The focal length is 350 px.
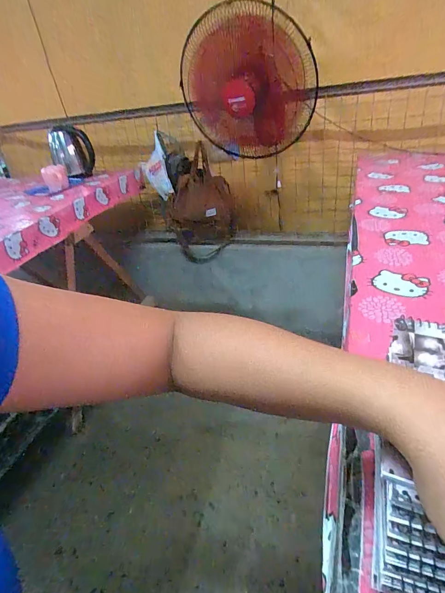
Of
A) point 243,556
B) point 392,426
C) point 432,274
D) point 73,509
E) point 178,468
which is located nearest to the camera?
point 392,426

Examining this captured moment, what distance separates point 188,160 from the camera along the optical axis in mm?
1555

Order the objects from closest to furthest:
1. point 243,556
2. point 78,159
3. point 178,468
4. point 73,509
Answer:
point 243,556
point 73,509
point 178,468
point 78,159

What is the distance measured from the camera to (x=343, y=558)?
254mm

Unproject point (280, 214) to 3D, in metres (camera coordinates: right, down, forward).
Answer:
(0.290, -0.410, 1.754)

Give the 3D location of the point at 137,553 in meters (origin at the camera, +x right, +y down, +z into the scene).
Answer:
(-0.265, 0.802, 1.089)

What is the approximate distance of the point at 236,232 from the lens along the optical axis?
1.75 m

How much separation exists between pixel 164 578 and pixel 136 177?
1.57m

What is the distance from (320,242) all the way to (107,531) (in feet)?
4.47

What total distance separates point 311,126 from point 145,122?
2.309 ft

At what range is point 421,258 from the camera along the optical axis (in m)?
0.61

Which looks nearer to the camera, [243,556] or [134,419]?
[243,556]

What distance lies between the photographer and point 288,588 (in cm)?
97.2

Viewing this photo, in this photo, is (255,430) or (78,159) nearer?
(255,430)

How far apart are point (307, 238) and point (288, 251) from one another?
0.11 meters

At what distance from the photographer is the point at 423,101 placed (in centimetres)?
121.6

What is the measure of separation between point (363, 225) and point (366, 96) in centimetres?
74.7

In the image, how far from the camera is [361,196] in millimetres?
904

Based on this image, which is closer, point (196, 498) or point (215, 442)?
point (196, 498)

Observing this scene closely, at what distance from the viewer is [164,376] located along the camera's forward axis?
28.4 cm

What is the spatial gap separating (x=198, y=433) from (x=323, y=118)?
1320mm

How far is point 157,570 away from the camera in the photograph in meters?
1.05

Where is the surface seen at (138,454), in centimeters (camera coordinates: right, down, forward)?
(-32.2, 60.8, 134.7)
